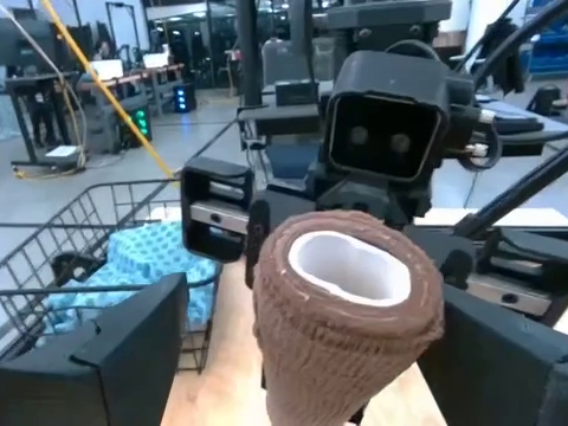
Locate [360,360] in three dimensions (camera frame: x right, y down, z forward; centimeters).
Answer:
(1.5, 3.0, 7.8)

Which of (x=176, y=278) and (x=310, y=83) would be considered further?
(x=310, y=83)

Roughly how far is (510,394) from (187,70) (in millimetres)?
6114

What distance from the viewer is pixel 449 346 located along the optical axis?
8.5 cm

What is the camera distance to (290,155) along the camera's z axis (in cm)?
195.8

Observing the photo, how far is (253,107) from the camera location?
3.188 feet

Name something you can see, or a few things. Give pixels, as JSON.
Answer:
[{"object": "wire basket", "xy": [31, 266]}]

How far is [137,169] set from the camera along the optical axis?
145.79 inches

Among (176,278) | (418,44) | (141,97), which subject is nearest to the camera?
(176,278)

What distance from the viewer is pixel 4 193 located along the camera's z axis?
3321mm

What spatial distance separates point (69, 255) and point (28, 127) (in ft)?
13.79

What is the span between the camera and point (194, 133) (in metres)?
4.70

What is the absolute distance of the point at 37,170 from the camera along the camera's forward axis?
12.646 ft

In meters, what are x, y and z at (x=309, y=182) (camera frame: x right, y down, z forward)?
(0.012, -0.015, 0.195)

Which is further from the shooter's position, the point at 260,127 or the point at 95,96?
the point at 95,96

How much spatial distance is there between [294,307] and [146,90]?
5690mm

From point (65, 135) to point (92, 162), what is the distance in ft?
1.43

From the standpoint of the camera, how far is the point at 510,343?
0.07 meters
